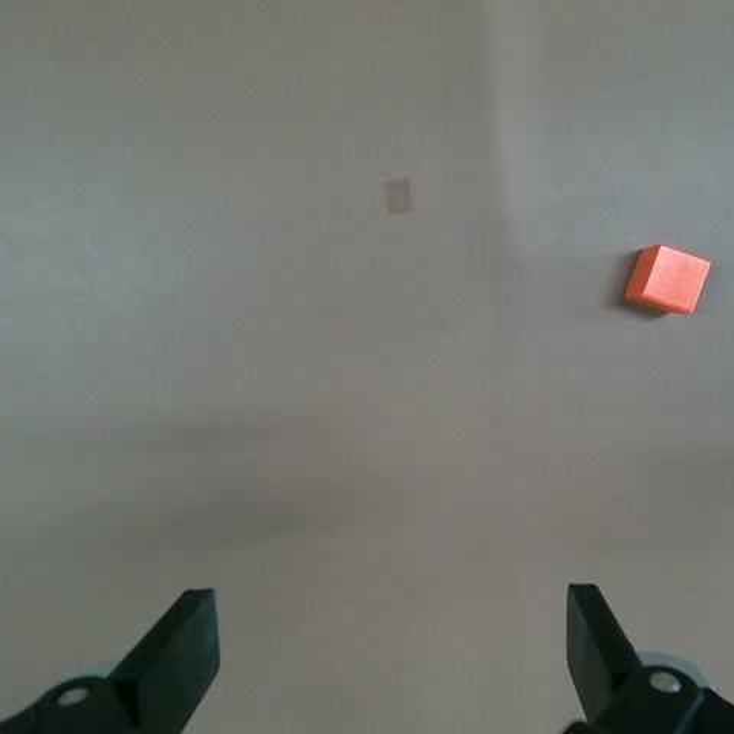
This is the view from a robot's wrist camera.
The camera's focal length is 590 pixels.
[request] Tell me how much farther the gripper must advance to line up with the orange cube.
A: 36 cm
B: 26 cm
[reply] A: 36 cm
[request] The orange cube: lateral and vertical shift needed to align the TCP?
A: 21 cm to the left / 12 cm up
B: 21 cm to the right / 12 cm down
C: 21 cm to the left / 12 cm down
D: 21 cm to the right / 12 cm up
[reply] D: 21 cm to the right / 12 cm up
